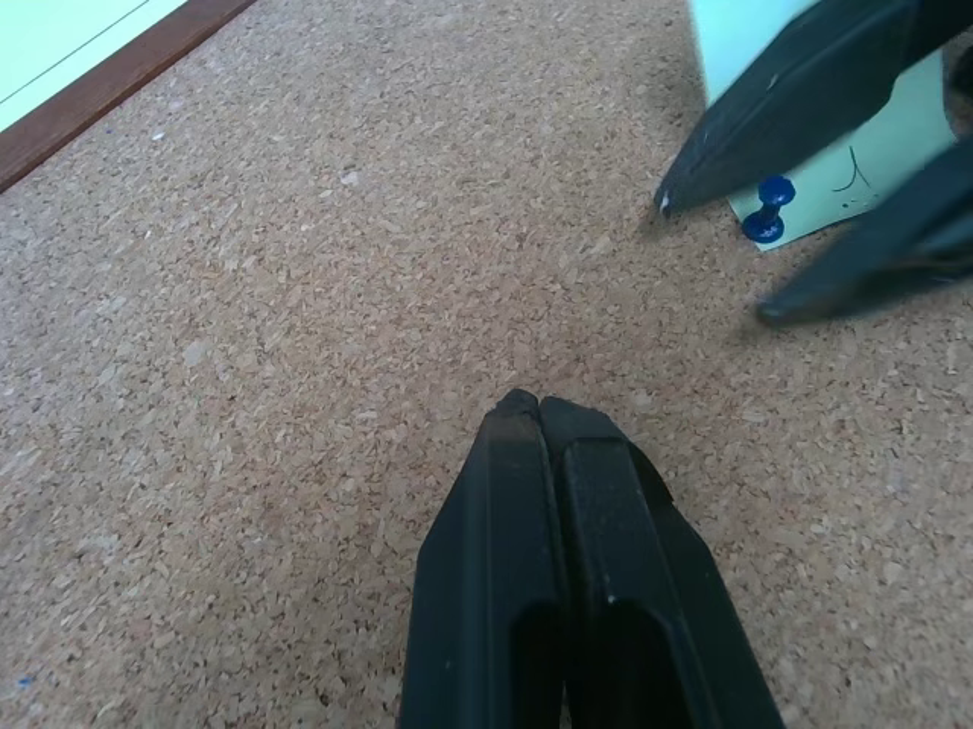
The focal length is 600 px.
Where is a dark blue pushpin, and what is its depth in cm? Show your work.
Pixel: (762, 227)
Edges: (756, 242), (784, 178)
Size in pixels = √((784 - 756)² + (242 - 178)²) = 70 px
Physical size ≈ 1.3 cm
Depth = focal length × physical size / size in pixels = 600 × 1.3 / 70 = 11.1 cm
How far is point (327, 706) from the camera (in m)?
0.088
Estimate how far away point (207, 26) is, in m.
0.181
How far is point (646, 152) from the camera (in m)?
0.138
